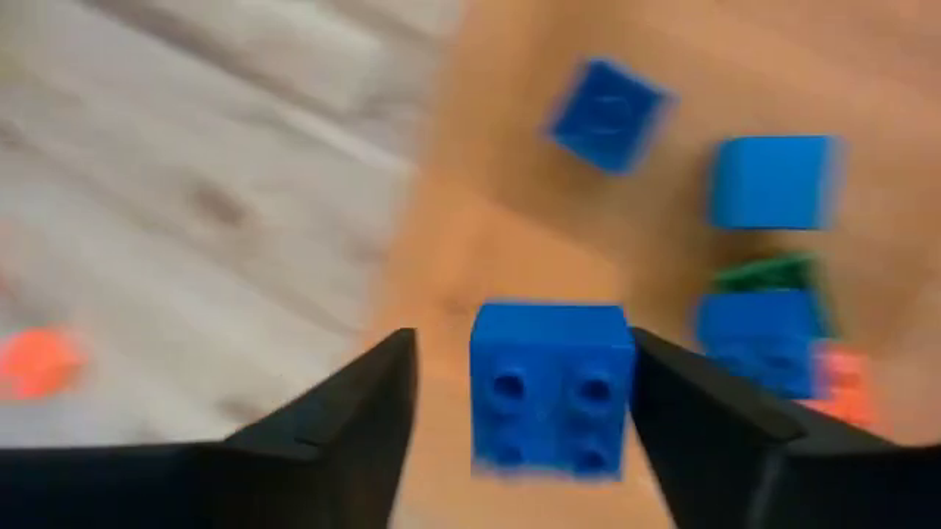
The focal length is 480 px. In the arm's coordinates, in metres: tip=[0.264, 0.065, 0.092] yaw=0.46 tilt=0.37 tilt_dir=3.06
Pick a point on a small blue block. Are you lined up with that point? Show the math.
Small blue block: at (553, 354)
Where the gripper would land: (525, 347)
Gap right in the image ≈ 0.009 m
Gap up in the image ≈ 0.005 m
Image right, in the arm's axes = (cos(yaw), sin(yaw)) = (cos(0.46), sin(0.46)) = (0.896, 0.444)
Image up, in the arm's axes = (-sin(yaw), cos(yaw)) = (-0.444, 0.896)
Move = gap right · image right + gap up · image up = 0.009 · (0.896, 0.444) + 0.005 · (-0.444, 0.896) = (0.006, 0.008) m
Target = tip + move = (0.264, 0.065) + (0.006, 0.008) = (0.270, 0.073) m
Distance to move = √(0.006² + 0.008²) = 0.010 m
Lined up (within 0.02 m)? 0.010 < 0.02, so yes
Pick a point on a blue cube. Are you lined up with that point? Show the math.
Blue cube: at (772, 178)
Where the gripper would land: (525, 347)
Gap right in the image ≈ 0.063 m
Gap up in the image ≈ 0.038 m
Image right, in the arm's axes = (cos(yaw), sin(yaw)) = (cos(0.46), sin(0.46)) = (0.896, 0.444)
Image up, in the arm's axes = (-sin(yaw), cos(yaw)) = (-0.444, 0.896)
Move = gap right · image right + gap up · image up = 0.063 · (0.896, 0.444) + 0.038 · (-0.444, 0.896) = (0.040, 0.062) m
Target = tip + move = (0.264, 0.065) + (0.040, 0.062) = (0.304, 0.127) m
Distance to move = √(0.040² + 0.062²) = 0.074 m
Lined up (within 0.02 m)? 0.074 ≥ 0.02, so no
